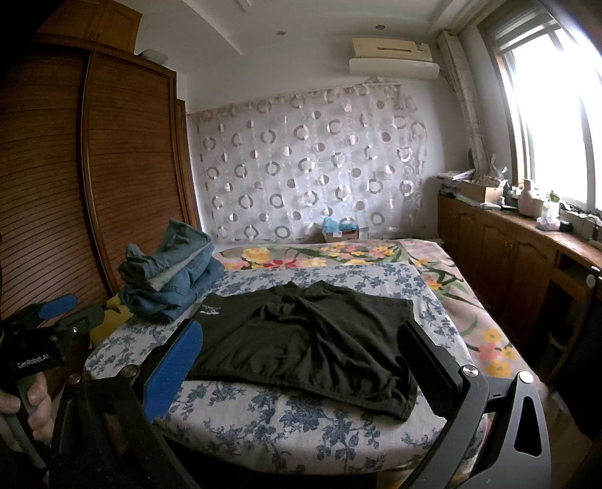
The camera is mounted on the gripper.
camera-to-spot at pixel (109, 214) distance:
0.75 m
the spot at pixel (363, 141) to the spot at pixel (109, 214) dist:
1.96 m
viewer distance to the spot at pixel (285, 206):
2.18 m
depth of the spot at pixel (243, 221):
2.29 m
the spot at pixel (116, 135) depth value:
0.72 m
